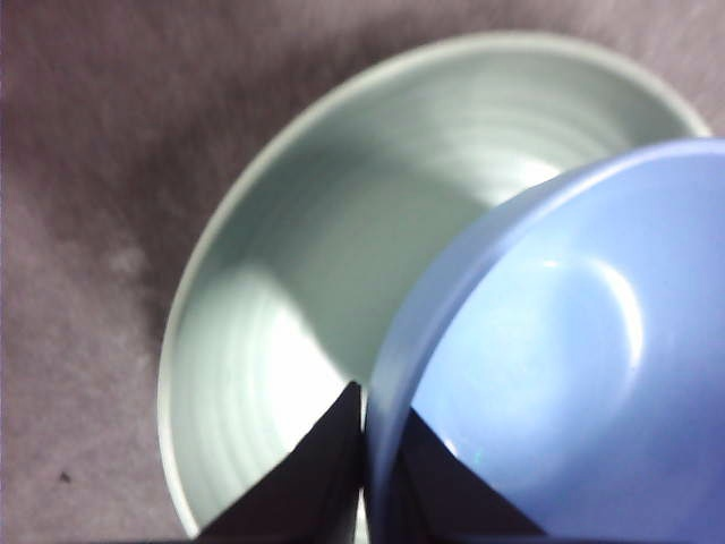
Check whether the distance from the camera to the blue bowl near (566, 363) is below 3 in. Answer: No.
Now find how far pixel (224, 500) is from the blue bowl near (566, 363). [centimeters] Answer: ~11.5 cm.
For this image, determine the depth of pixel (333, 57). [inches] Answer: ~5.9 in.
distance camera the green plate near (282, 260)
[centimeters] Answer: ~15.0 cm.
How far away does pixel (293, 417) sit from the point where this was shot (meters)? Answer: ~0.166 m.
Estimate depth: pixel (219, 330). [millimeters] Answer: ~142 mm.
